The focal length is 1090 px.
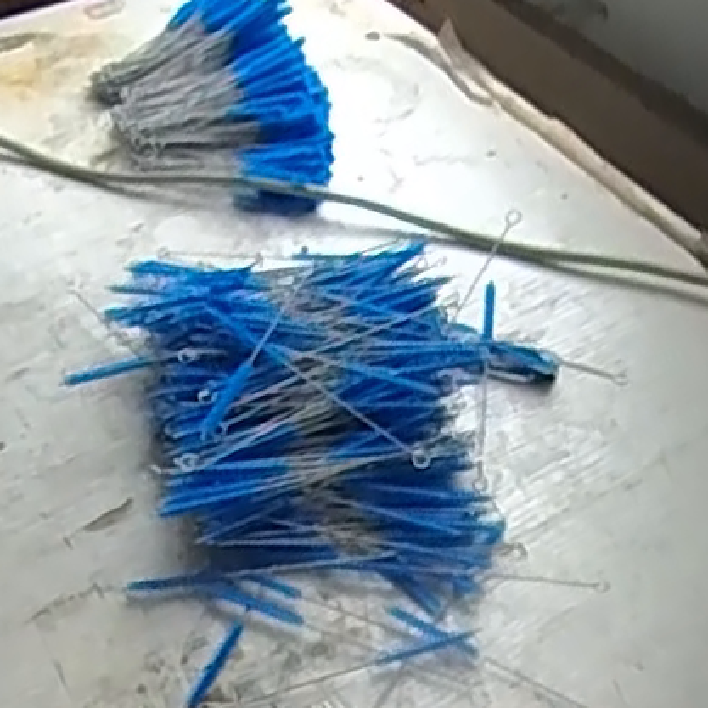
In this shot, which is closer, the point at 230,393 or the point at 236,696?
the point at 236,696

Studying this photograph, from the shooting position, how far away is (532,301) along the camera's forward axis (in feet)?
2.122

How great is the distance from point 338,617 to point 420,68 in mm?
476

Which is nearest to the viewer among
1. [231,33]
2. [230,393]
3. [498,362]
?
[230,393]

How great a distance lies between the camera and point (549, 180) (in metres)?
0.730

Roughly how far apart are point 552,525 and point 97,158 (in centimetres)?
39.2

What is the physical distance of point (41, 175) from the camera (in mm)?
709

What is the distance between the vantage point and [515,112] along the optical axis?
0.794 m

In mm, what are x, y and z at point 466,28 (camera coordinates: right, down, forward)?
(99, -289, 1005)

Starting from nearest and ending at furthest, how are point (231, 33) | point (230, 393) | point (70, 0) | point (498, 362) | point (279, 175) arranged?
point (230, 393), point (498, 362), point (279, 175), point (231, 33), point (70, 0)

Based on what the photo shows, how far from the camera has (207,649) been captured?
46.8 centimetres

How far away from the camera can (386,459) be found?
51.4cm

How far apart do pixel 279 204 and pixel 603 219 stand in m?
0.203

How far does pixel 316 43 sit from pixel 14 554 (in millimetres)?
504

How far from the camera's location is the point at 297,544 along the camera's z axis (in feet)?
1.624

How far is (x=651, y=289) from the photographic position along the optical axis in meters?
0.659

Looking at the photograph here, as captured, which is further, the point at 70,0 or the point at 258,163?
the point at 70,0

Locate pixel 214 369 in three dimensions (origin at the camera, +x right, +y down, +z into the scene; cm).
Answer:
(-6.7, 0.7, 52.4)

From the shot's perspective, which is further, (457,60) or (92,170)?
(457,60)

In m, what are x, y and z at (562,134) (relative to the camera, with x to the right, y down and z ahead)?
(0.143, -0.150, 0.773)

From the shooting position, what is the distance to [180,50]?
77.2cm

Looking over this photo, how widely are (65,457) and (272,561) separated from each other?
127 millimetres

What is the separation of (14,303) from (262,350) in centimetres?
18.3
